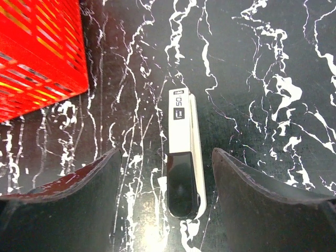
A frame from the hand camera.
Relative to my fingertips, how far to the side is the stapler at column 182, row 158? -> 1.4 centimetres to the right
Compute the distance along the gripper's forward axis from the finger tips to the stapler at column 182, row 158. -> About 2.8 centimetres
